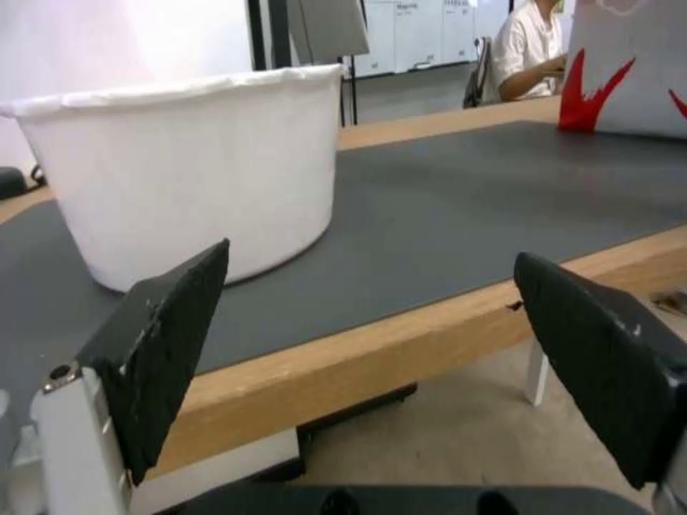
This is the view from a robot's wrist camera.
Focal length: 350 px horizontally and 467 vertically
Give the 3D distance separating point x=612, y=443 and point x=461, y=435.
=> 1210 mm
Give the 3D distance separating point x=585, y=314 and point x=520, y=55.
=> 2298 mm
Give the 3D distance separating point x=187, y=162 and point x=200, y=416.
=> 107 mm
